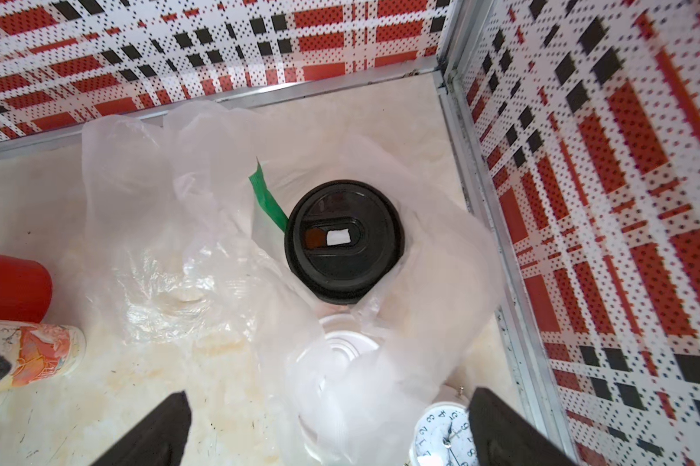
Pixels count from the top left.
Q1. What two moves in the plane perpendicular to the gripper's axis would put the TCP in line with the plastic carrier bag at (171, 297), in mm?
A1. Left 211 millimetres, down 148 millimetres

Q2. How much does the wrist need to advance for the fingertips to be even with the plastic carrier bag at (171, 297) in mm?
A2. 264 millimetres

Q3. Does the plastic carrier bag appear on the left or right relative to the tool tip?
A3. Left

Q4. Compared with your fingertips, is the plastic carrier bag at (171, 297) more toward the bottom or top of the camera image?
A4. Top

